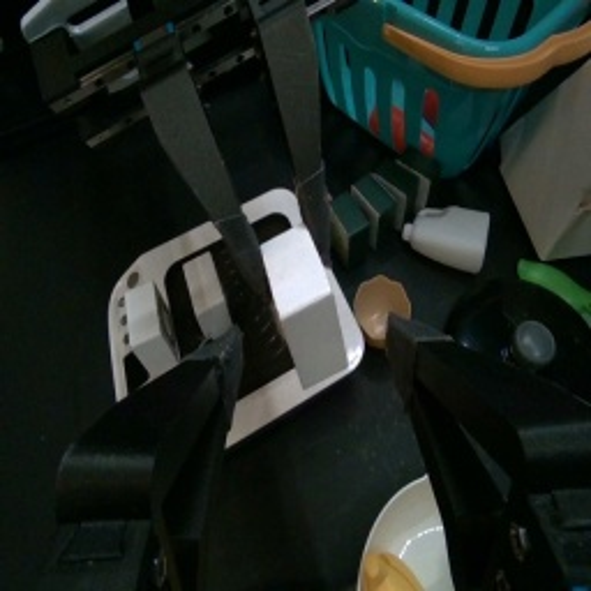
farthest of the point at x=63, y=308 and the point at x=285, y=499 = point at x=63, y=308
camera-to-point at x=153, y=335 distance (centimetres) = 24
lens-to-point at x=24, y=529 distance (centimetres) = 25
Euclidean the point at x=264, y=310–the point at x=24, y=529 (centimetres) = 20
depth order the point at x=171, y=204 vs the point at x=485, y=241 - farther = point at x=171, y=204
the point at x=264, y=310 z distance from camera (centimetres) = 28
